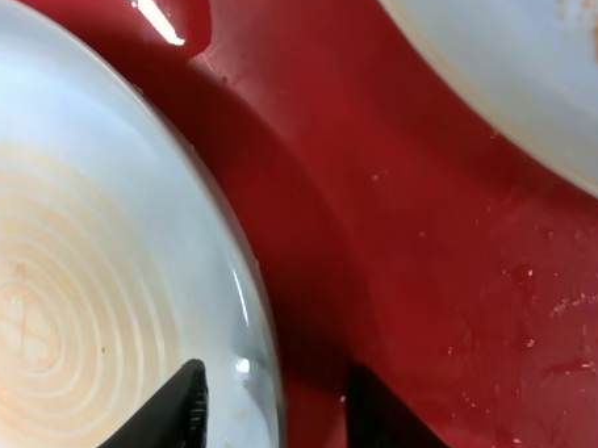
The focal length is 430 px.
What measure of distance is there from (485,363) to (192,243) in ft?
0.23

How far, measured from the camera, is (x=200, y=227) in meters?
0.10

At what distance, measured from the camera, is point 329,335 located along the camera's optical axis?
0.10m

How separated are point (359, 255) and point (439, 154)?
0.088ft

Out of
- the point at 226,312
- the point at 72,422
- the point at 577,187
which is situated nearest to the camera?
the point at 577,187

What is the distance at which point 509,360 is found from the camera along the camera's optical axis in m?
0.09

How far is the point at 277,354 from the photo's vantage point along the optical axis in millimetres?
103

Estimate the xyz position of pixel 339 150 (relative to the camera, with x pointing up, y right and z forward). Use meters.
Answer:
(0.016, 0.009, 0.091)

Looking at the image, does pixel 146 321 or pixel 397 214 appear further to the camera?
pixel 146 321

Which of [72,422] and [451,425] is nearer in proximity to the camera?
[451,425]

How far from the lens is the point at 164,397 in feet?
0.24

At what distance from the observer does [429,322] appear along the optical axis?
3.66 inches

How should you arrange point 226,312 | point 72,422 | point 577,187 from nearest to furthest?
point 577,187 < point 226,312 < point 72,422

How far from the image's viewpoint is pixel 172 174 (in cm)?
9.8

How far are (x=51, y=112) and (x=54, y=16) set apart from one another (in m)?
0.02

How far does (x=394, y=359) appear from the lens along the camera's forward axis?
97 millimetres

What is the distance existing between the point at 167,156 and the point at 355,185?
0.04 m

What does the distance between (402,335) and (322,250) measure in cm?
2.6

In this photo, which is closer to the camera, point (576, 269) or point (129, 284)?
point (576, 269)

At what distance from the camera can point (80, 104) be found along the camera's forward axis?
103 mm

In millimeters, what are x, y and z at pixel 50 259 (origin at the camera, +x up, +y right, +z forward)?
(-10, -72, 120)

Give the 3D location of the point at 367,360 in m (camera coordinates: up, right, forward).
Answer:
(-0.031, 0.016, 0.099)

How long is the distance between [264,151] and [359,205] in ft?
0.08
